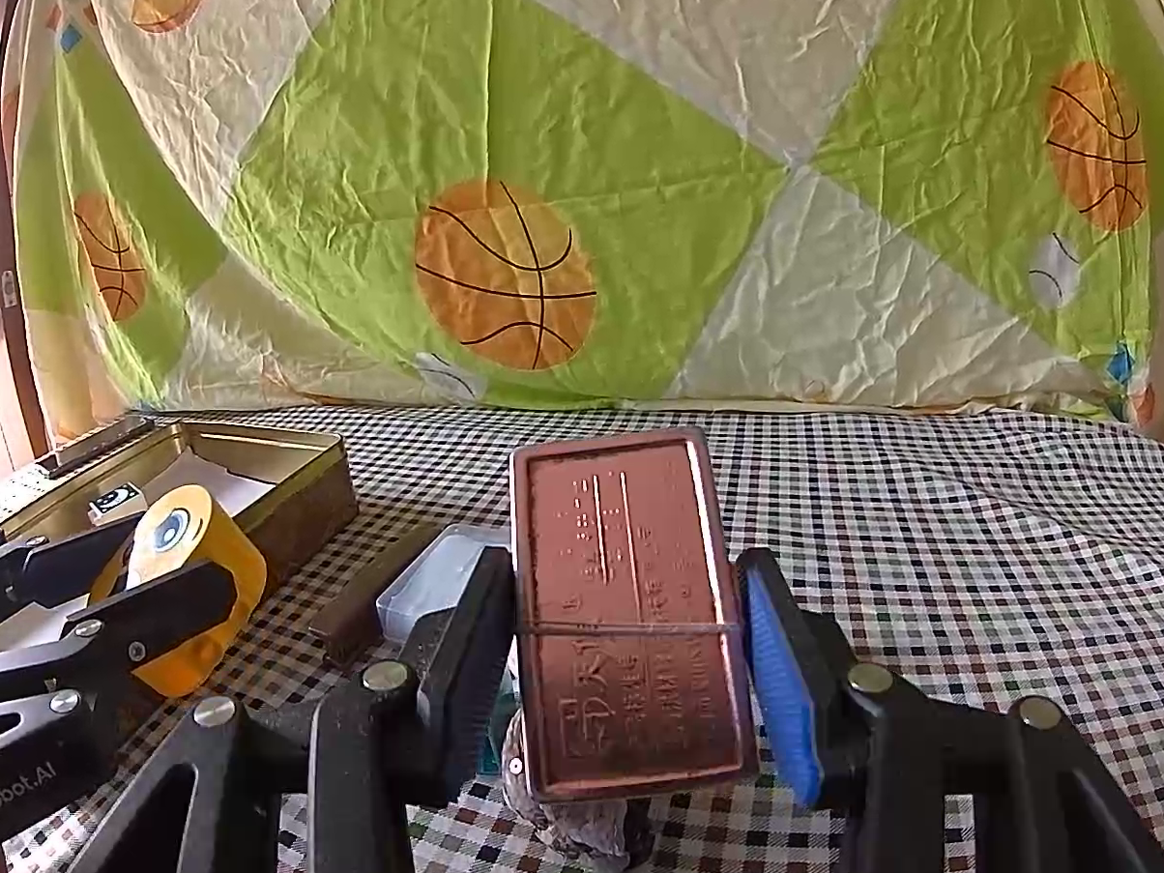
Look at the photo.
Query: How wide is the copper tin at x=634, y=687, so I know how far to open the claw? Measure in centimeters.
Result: ~4.1 cm
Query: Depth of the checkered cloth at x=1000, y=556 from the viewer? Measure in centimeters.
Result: ~27.9 cm
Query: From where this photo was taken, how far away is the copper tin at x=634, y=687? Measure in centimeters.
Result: ~9.8 cm
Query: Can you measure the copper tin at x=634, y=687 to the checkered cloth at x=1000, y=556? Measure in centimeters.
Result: ~28.0 cm
